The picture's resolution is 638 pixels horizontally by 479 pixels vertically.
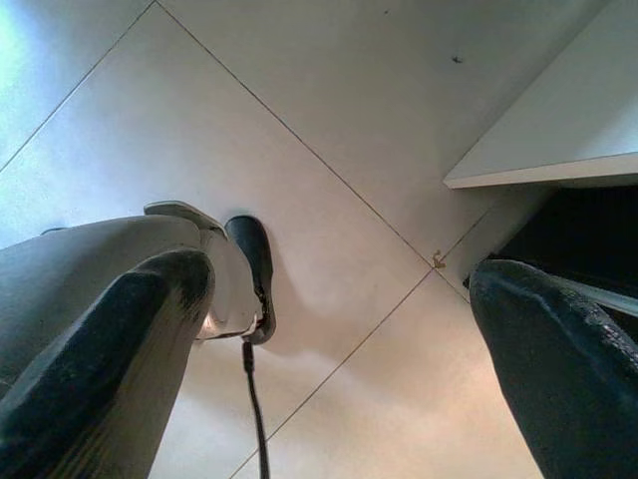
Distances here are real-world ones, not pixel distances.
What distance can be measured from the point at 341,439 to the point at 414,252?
325 millimetres

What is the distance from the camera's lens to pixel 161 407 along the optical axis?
7.6 centimetres

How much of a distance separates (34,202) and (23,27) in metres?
0.247

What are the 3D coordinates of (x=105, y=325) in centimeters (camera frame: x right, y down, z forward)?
(-3.3, 1.4, 6.3)

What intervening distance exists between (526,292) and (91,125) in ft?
2.158

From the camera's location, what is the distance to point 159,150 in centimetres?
59.4

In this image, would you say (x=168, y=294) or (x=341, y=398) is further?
(x=341, y=398)

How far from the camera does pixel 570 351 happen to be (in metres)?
0.064

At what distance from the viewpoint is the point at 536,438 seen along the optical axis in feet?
0.248

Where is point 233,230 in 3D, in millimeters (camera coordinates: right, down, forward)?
(-124, -7, 587)

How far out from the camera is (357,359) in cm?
64.2

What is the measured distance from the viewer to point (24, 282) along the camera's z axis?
0.429 feet

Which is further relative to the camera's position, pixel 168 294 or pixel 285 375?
pixel 285 375

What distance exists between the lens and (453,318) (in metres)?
0.644

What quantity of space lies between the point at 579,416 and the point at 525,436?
1.9 cm

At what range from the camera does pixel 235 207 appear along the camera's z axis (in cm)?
60.6

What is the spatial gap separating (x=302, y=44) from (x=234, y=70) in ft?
0.349

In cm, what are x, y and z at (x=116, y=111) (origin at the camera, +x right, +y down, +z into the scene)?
(-29.6, -18.0, 58.9)

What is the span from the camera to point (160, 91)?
1.929ft

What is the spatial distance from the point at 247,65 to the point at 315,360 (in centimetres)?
46.0
